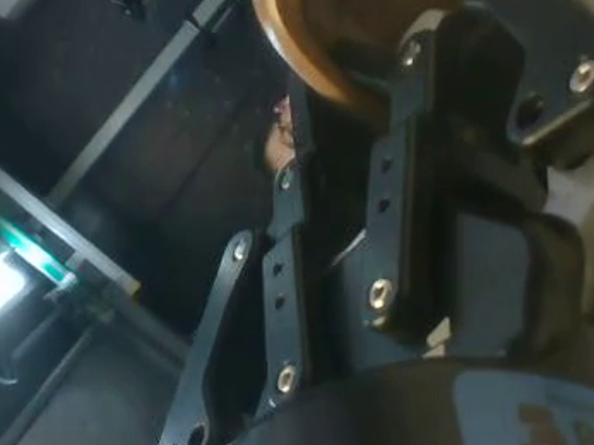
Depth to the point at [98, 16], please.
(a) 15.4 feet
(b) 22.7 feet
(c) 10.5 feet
a
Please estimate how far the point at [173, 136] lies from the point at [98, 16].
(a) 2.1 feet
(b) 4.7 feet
a
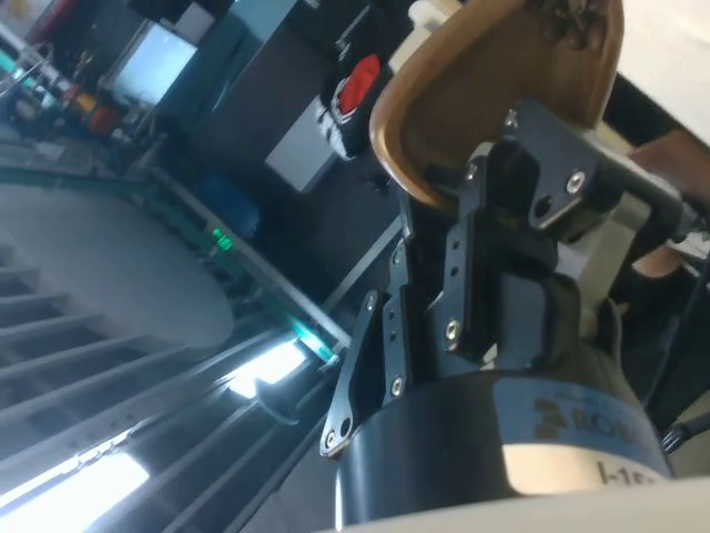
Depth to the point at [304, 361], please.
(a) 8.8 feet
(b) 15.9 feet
b
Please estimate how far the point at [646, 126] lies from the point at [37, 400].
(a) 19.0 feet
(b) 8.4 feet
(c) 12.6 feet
b
